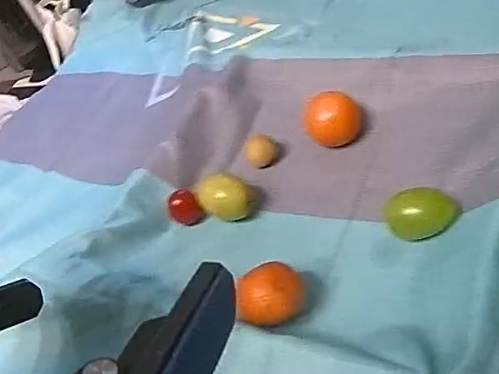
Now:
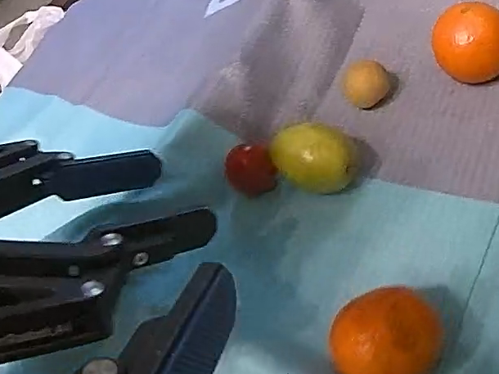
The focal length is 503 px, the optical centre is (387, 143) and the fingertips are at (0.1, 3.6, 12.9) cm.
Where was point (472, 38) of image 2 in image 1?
[329, 117]
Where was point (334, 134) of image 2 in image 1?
[238, 182]
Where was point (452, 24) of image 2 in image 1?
[317, 108]
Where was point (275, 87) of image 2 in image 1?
[200, 155]
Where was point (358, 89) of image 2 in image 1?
[255, 155]
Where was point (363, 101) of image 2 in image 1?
[259, 162]
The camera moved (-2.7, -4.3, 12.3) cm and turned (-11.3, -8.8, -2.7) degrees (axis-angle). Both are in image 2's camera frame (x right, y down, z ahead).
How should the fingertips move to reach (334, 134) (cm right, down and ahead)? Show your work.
In image 1: (238, 182)
Lens distortion: small
With the camera's turn undone = (238, 182) rotated by (11.3, 8.8, 2.7) degrees = (319, 78)
Shift in y = 78 - 134 = -56 px
Pixels from centre = 78 - 143 = -65 px
Depth = (focal length * move down - pixels from centre * move ahead) / shift = (503 * (-4.3) - (-65) * 12.3) / (-56) = (-2162.9 - (-799.5)) / (-56) = -1363.4 / (-56) = 24.3 cm
Right of the camera = (x - centre x) * depth / focal length = (334 - 387) * 24.3 / 503 = -2.6 cm
Down from the camera = (y - centre y) * depth / focal length = (134 - 143) * 24.3 / 503 = -0.4 cm
Offset = (right, down, depth) - fingertips = (-2.6, -0.4, 24.3) - (0.1, 3.6, 12.9) = (-2.7, -4.0, 11.4) cm
Between the fingers? no
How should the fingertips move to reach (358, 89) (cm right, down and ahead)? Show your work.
In image 1: (255, 155)
Lens distortion: small
With the camera's turn undone = (255, 155) rotated by (11.3, 8.8, 2.7) degrees = (336, 51)
Shift in y = 51 - 89 = -38 px
Pixels from centre = 51 - 143 = -92 px
Depth = (focal length * move down - pixels from centre * move ahead) / shift = (503 * (-4.3) - (-92) * 12.3) / (-38) = (-2162.9 - (-1131.6)) / (-38) = -1031.3 / (-38) = 27.1 cm
Right of the camera = (x - centre x) * depth / focal length = (358 - 387) * 27.1 / 503 = -1.6 cm
Down from the camera = (y - centre y) * depth / focal length = (89 - 143) * 27.1 / 503 = -2.9 cm
Offset = (right, down, depth) - fingertips = (-1.6, -2.9, 27.1) - (0.1, 3.6, 12.9) = (-1.7, -6.5, 14.2) cm
Between the fingers? no
